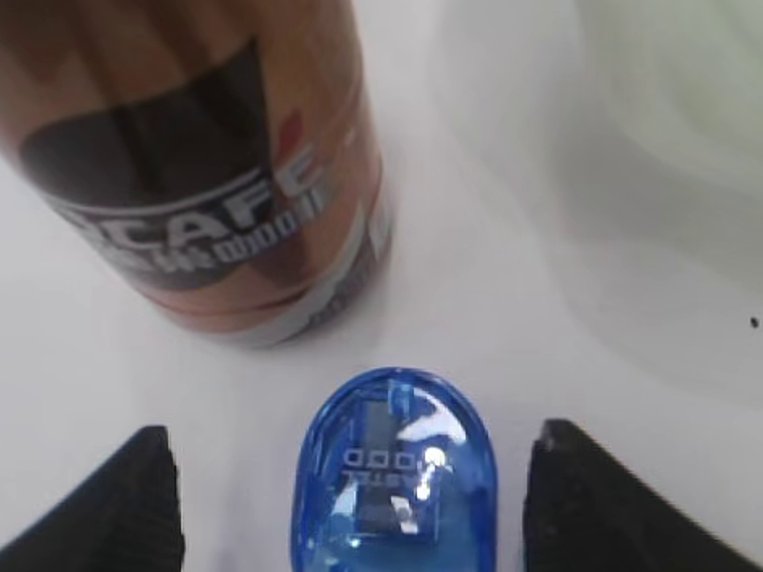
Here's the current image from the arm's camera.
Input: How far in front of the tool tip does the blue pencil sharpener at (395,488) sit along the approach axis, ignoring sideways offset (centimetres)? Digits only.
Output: 1.3
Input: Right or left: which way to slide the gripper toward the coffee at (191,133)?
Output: left
